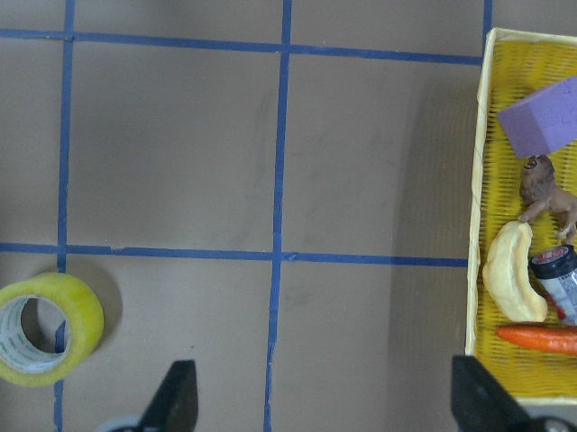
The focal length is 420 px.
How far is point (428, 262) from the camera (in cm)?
49.5
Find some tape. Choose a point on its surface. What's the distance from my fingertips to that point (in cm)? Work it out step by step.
Where the fingertips would meet: pixel (321, 367), depth ≈ 16.0 cm
Tape: pixel (29, 366), depth ≈ 44.3 cm
Forward = object depth − fingertip depth = 44.3 − 16.0 = 28.3 cm
Right of the fingertips ≈ -28.9 cm
Down from the fingertips ≈ 10.1 cm
Distance = √(forward² + right² + down²) = √(28.3² + (-28.9)² + 10.1²) = 41.7 cm
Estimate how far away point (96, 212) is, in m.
0.48
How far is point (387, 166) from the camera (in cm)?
49.0
